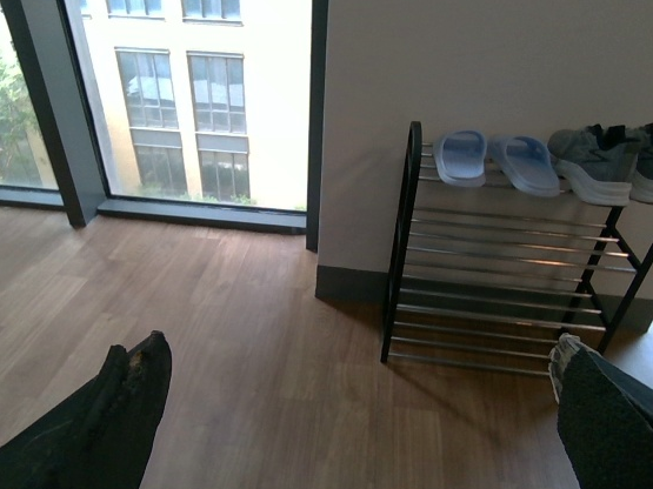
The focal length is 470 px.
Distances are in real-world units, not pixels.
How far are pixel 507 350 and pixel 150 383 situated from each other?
1.127 m

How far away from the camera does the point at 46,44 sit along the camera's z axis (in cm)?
133.6

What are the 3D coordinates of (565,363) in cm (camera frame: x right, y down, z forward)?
(4.8, 2.4, 9.4)

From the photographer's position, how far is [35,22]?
1.292 metres

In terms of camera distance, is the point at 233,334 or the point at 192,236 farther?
the point at 192,236

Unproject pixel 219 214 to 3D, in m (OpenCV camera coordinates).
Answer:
(-0.364, -0.101, 1.587)

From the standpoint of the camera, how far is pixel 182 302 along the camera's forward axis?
121.5cm

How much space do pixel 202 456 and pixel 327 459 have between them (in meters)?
0.228

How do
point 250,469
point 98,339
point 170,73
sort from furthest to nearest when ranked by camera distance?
1. point 170,73
2. point 98,339
3. point 250,469

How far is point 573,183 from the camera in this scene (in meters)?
0.822

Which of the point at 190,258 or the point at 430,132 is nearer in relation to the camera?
the point at 430,132

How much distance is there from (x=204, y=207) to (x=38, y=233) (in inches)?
21.10

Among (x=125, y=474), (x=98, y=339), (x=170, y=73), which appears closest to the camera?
(x=125, y=474)

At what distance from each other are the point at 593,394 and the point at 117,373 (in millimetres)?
86

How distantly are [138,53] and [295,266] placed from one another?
2.664 feet

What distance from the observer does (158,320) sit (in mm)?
1155

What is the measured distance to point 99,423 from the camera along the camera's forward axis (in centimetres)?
7.1

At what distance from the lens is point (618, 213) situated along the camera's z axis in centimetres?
107.9

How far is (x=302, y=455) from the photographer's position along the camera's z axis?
2.806 feet

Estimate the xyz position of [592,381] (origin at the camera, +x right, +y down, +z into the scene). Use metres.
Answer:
(0.049, 0.025, 0.086)

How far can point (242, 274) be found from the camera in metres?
1.327

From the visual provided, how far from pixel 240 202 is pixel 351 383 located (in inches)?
34.72

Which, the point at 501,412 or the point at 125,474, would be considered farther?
the point at 501,412
